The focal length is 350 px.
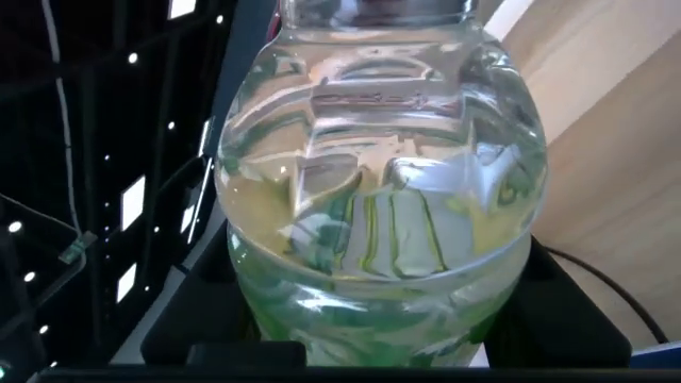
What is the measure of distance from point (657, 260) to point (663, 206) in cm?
4.3

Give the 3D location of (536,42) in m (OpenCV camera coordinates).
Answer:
(0.199, -0.151, 0.350)

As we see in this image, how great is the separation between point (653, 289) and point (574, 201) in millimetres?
122

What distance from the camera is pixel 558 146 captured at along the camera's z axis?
40.8 cm

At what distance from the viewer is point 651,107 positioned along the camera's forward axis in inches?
12.26

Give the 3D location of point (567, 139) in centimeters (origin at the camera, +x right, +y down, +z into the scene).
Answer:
(26.1, -5.8, 39.7)

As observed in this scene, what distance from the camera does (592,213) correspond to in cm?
31.6

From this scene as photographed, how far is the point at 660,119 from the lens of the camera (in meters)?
0.30

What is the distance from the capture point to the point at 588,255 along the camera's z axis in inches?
11.66

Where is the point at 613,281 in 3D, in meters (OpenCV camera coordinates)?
(0.210, 0.070, 0.265)

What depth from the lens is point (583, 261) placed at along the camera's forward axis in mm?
298

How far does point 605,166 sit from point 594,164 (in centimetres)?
1.6

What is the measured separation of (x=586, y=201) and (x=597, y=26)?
0.17m

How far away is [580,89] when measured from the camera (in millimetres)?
369

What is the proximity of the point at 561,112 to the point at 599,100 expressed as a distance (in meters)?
0.04

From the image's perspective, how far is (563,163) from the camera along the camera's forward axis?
38.5cm

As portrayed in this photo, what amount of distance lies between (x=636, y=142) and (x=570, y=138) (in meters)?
0.09

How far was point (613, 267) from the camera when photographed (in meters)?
0.27
